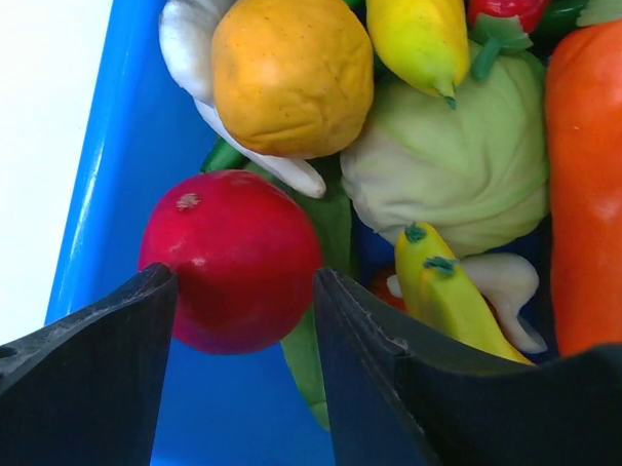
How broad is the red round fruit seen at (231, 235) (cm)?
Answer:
5.3 centimetres
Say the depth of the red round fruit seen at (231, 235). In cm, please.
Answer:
14.4 centimetres
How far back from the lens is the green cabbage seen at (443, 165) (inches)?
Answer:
6.4 inches
